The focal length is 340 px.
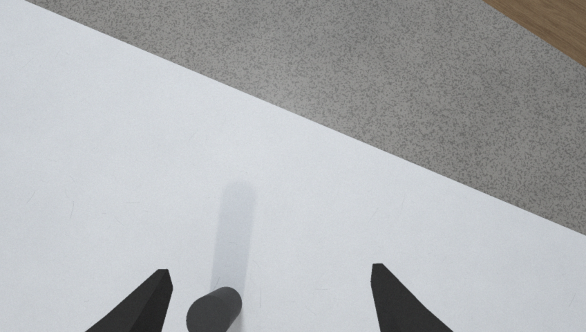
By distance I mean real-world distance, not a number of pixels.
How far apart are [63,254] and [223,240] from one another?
11.6cm

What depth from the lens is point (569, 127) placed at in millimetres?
288

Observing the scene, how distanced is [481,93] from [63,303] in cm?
36.5

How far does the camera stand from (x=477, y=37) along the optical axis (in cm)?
30.8

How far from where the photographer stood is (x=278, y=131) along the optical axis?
0.278m

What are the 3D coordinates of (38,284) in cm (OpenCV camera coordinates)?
(-18.2, 8.5, 24.3)

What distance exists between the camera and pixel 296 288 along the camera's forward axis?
0.813 feet

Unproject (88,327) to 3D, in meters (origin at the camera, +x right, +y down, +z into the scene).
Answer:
(-0.143, 0.112, 0.237)

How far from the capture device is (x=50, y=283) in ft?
0.799

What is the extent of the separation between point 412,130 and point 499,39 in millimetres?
124

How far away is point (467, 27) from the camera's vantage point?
31.0 cm

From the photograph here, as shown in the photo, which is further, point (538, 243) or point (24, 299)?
point (538, 243)

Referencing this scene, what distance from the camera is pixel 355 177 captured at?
27.0 centimetres

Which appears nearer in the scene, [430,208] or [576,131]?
[430,208]

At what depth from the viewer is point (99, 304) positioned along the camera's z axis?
0.791 feet

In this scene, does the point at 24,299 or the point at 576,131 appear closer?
the point at 24,299

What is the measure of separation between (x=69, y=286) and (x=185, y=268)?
0.270ft
